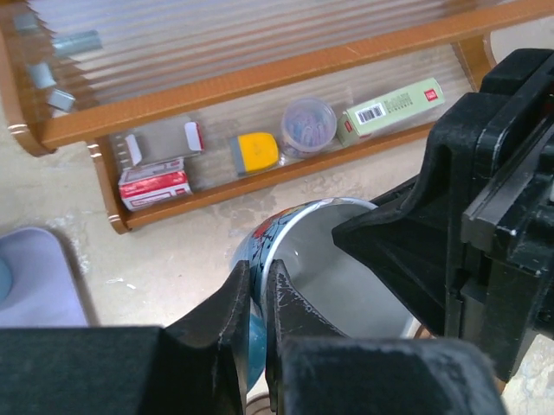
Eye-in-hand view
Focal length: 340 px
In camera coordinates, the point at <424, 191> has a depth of 4.0 inches.
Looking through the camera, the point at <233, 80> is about 9.9 inches away.
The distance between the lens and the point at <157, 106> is 9.5 inches.
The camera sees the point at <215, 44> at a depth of 16.0 inches.
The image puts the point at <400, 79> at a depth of 17.6 inches.
